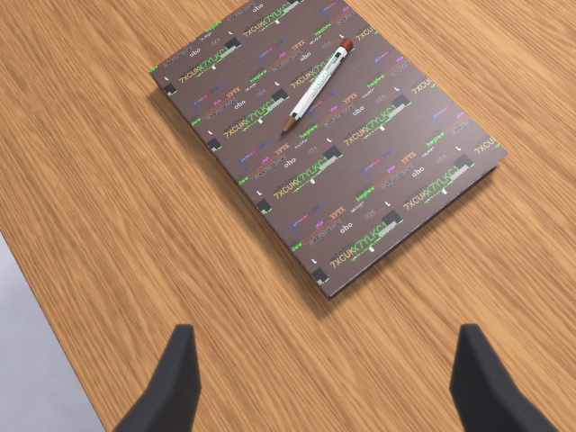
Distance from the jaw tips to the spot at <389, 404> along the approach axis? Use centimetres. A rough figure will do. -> 13 cm
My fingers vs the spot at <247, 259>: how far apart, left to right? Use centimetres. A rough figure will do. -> left by 4 cm
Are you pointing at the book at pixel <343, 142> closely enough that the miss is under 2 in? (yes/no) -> yes
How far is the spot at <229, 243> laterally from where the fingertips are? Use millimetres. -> left by 57 mm
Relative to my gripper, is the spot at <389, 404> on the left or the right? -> right
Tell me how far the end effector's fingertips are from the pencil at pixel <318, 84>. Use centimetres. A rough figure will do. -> 27 cm
